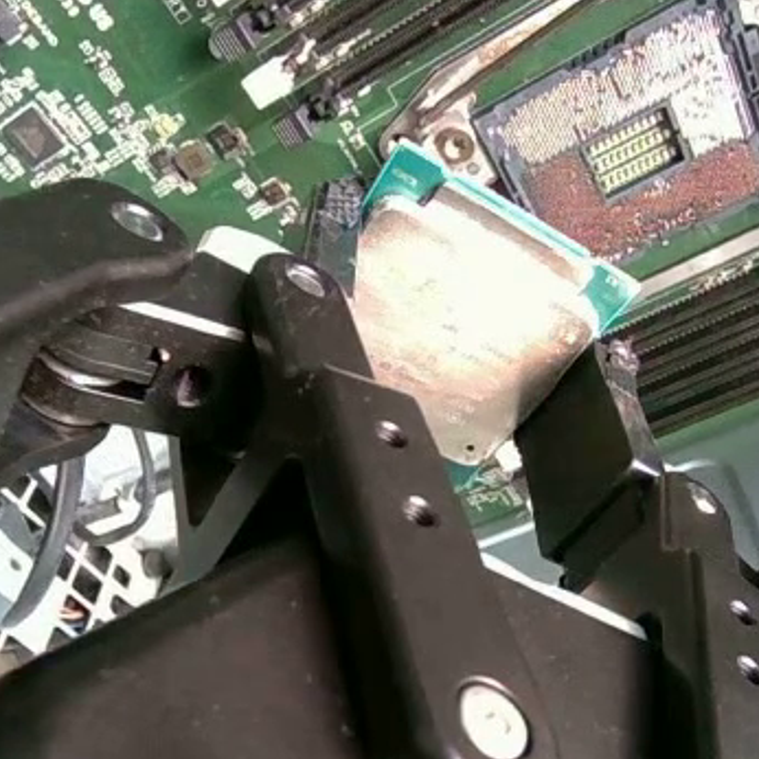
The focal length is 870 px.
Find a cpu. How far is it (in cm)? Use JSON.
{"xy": [474, 297], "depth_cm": 14.6}
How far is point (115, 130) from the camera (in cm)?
20.1
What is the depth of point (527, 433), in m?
0.160
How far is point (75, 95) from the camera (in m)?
0.196
